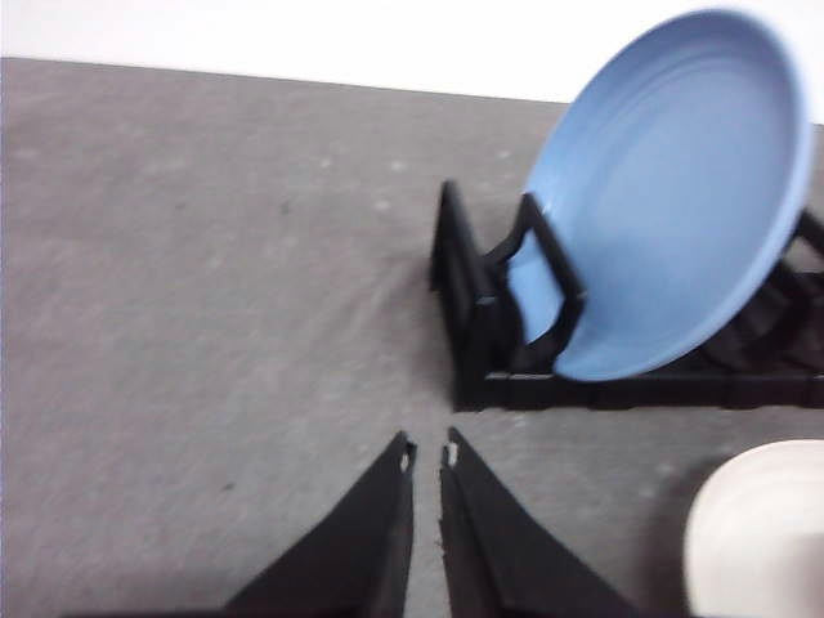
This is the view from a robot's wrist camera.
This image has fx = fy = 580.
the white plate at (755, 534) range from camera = 27.9 cm
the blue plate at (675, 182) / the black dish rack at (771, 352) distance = 11.3 cm
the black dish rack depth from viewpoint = 33.4 cm
